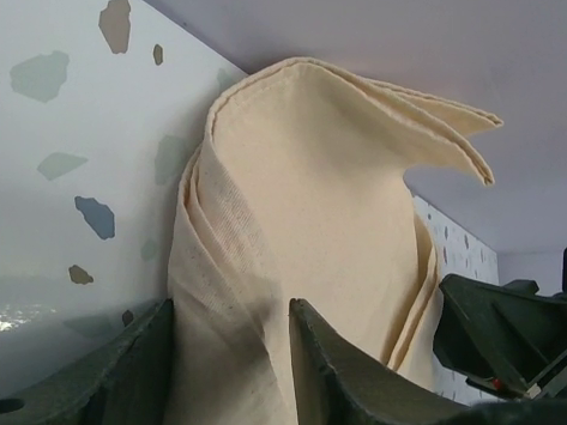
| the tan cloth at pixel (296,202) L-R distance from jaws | 2.6 cm to the right |
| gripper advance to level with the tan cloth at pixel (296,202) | 7.3 cm |
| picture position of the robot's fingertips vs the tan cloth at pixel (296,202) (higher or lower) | lower |
